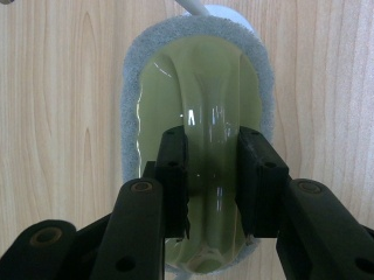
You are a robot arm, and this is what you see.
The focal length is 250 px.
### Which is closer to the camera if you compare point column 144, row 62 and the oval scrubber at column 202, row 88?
oval scrubber at column 202, row 88

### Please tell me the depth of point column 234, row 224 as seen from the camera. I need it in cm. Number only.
10

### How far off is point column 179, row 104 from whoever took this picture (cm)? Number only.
11

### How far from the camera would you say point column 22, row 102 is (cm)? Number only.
26

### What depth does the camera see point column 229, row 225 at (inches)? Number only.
4

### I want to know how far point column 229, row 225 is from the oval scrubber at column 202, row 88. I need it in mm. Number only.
55

